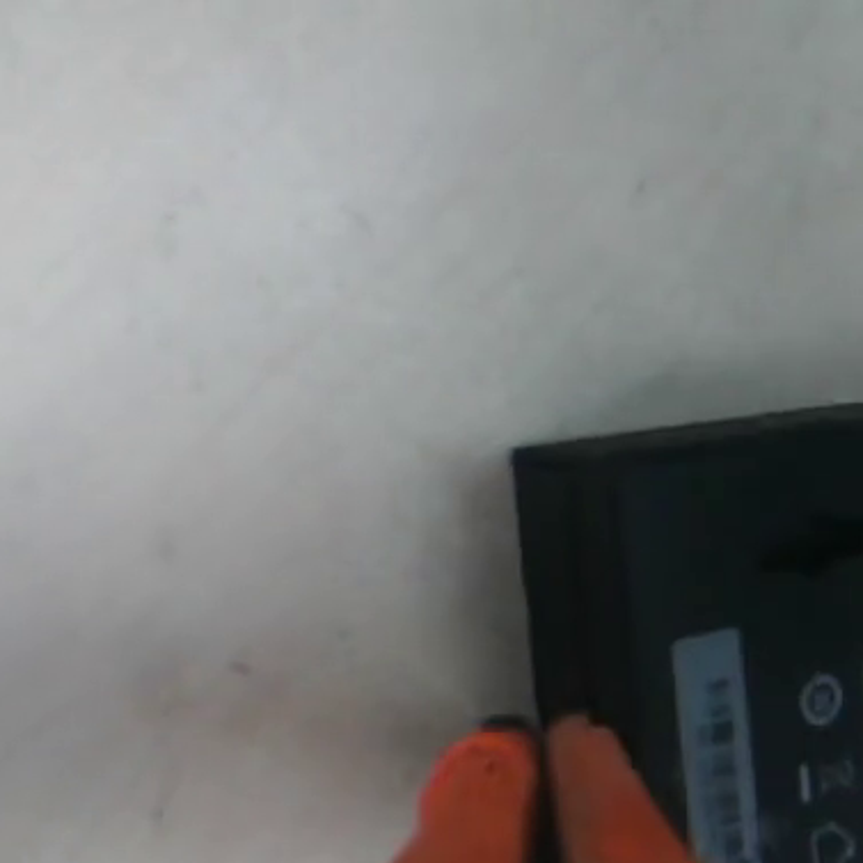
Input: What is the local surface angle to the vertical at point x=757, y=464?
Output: 85°.
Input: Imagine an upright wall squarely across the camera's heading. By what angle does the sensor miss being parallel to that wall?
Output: 68°.
